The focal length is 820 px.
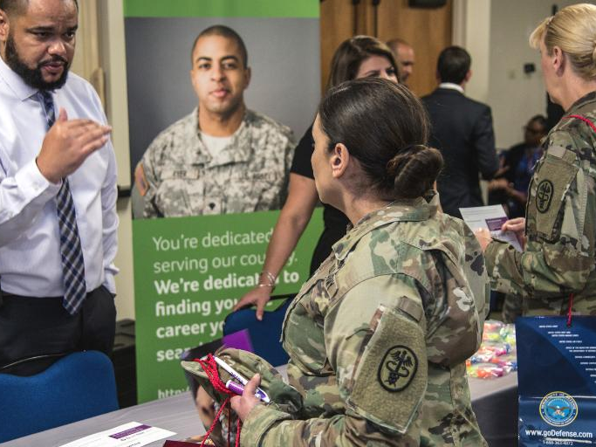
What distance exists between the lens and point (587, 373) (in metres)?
1.99

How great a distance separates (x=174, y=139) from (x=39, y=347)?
116cm

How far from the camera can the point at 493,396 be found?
2209 millimetres

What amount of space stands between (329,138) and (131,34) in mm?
1940

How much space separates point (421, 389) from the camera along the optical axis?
1.25m

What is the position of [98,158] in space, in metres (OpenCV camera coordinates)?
(-0.61, -0.20, 2.51)

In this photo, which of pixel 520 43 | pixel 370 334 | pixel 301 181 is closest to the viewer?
pixel 370 334

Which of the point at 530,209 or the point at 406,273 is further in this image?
the point at 530,209

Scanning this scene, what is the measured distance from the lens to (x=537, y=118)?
21.4 ft

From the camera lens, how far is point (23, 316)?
90.7 inches

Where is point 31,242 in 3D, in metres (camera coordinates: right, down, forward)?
(-0.75, 0.05, 2.29)

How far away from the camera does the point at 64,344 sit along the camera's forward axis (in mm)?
2380

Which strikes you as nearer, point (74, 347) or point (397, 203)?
point (397, 203)

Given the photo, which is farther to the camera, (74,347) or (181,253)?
(181,253)

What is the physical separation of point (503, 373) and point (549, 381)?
357 millimetres

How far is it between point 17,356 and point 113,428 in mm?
550

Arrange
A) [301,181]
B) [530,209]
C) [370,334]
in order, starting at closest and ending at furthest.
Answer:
[370,334]
[530,209]
[301,181]

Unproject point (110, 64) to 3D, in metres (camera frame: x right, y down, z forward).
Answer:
(-0.95, -0.81, 4.16)

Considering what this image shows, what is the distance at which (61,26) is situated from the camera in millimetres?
2296

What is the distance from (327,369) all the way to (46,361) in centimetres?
101

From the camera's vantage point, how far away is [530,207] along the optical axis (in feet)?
7.46

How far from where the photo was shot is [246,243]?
3411 millimetres

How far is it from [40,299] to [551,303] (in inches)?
56.6
